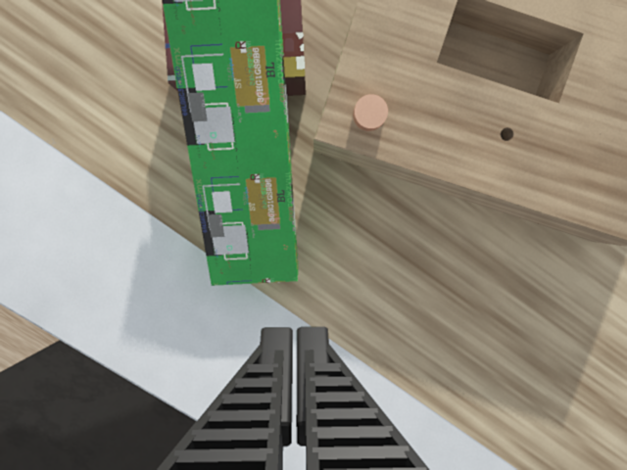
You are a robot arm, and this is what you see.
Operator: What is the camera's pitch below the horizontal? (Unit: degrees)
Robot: 86
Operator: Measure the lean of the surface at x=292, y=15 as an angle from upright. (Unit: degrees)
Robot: 90
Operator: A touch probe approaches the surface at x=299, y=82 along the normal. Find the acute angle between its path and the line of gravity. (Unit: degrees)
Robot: 90
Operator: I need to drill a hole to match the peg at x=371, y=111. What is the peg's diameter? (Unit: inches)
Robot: 0.5
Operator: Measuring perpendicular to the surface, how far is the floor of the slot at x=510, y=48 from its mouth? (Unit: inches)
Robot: 1.0
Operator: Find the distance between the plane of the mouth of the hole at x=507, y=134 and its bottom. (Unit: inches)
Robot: 0.4
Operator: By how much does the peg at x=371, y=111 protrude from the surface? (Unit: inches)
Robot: 0.3
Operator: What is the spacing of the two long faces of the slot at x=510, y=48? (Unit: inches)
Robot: 1.1
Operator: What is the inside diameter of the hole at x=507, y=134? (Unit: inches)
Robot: 0.2
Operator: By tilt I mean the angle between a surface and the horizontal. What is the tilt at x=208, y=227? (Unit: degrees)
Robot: 21
